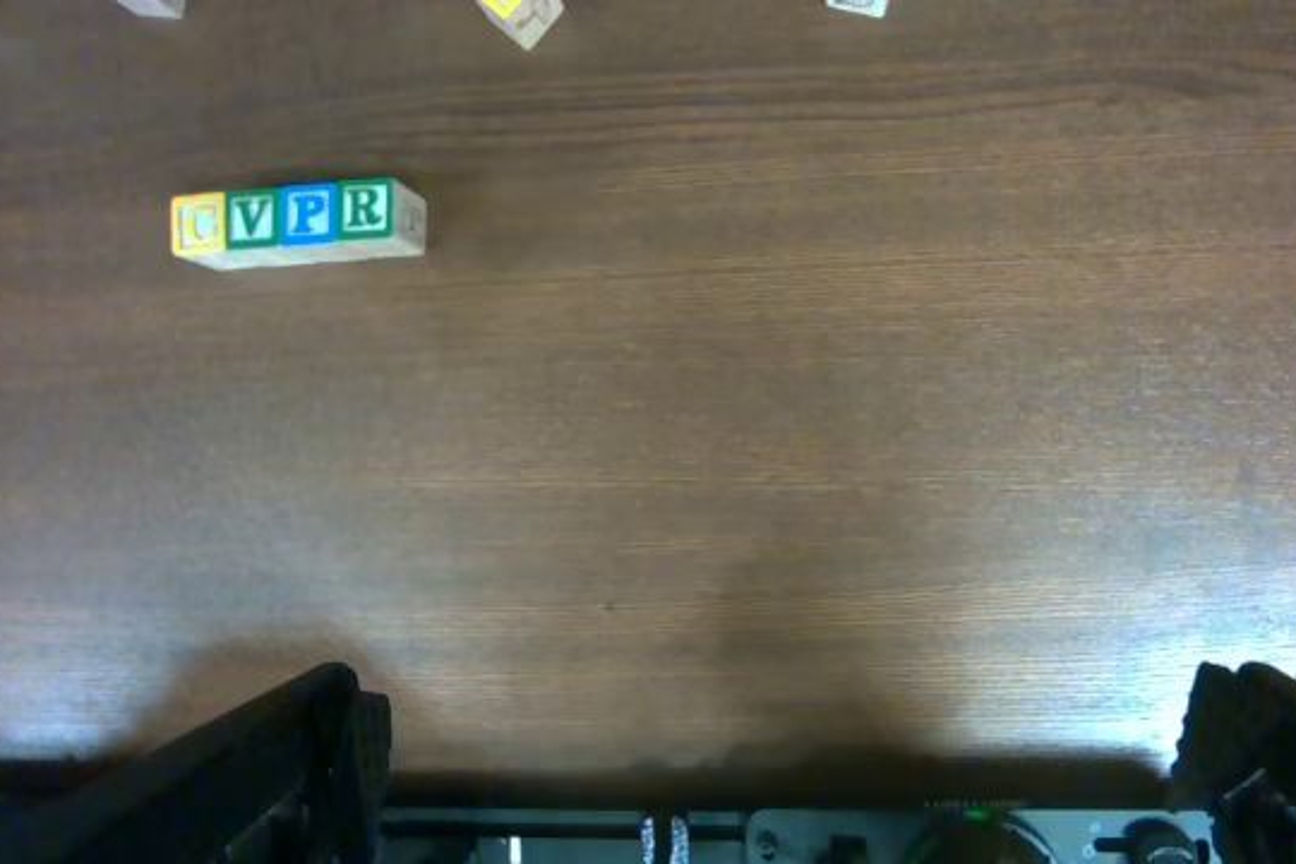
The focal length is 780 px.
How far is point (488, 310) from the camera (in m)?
0.399
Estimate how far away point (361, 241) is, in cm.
38.4
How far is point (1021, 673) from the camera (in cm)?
35.7
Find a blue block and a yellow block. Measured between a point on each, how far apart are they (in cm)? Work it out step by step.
Blue block: at (310, 202), depth ≈ 38.4 cm
Yellow block: at (200, 238), depth ≈ 39.3 cm
Difference in the image plane ≈ 6.4 cm
Depth difference = 39.3 - 38.4 = 0.9 cm
Straight-line distance = √(difference in the image plane² + depth difference²) = √(6.4² + 0.9²) = 6.5 cm
